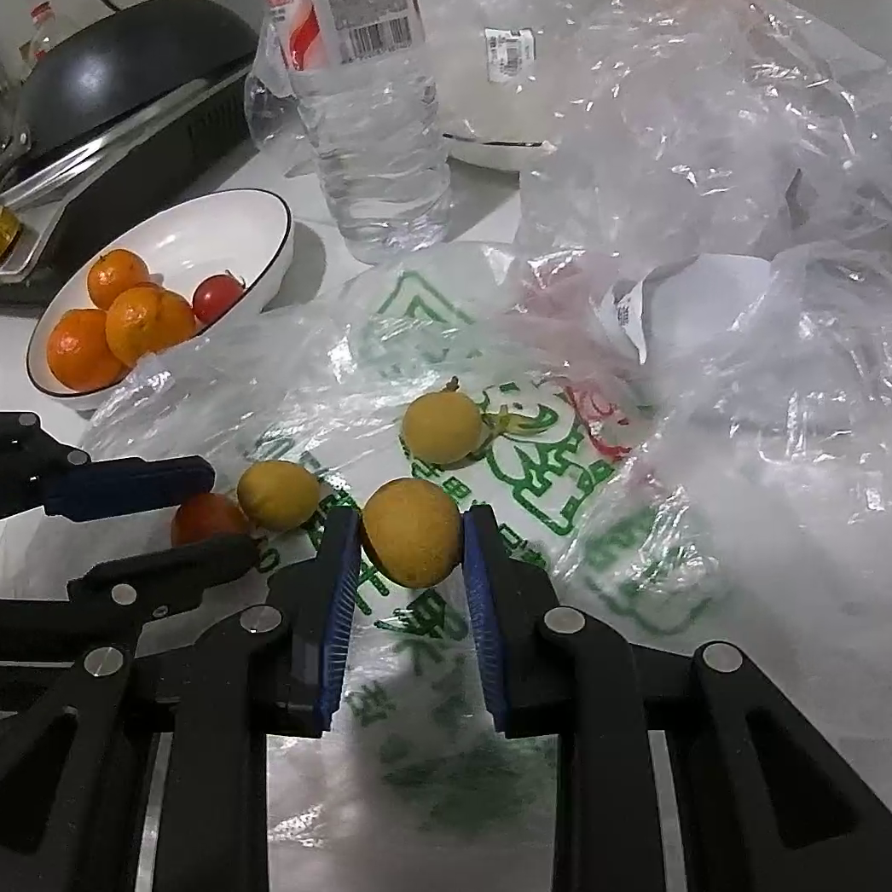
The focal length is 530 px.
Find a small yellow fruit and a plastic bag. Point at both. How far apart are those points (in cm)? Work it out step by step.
Small yellow fruit: pixel (408, 523), depth ≈ 11.2 cm
Plastic bag: pixel (716, 118), depth ≈ 11.8 cm
Difference across the image ≈ 13.8 cm
Depth difference = 11.8 − 11.2 = 0.6 cm
Straight-line distance = √(difference across the image² + depth difference²) = √(13.8² + 0.6²) = 13.8 cm
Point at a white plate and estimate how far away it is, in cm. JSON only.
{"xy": [228, 230], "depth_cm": 31.0}
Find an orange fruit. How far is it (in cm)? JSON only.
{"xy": [148, 319], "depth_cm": 21.4}
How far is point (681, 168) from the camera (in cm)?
13.1
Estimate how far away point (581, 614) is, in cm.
7.8
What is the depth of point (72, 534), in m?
0.187
